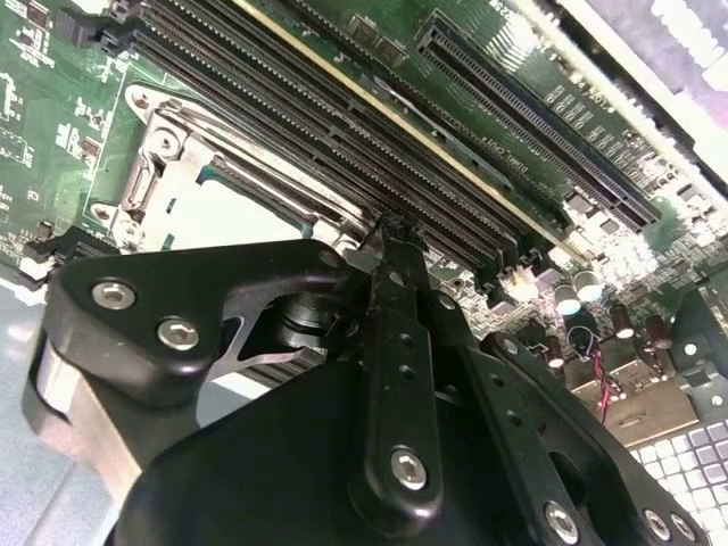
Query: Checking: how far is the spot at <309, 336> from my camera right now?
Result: 109 mm
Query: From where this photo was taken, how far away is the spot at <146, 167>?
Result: 149 mm
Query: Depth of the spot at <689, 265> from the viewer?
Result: 156 mm
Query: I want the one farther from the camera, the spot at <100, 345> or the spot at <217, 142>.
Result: the spot at <217, 142>
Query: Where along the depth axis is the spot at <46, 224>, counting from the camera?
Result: 181 mm
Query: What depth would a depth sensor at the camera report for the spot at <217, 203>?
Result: 154 mm
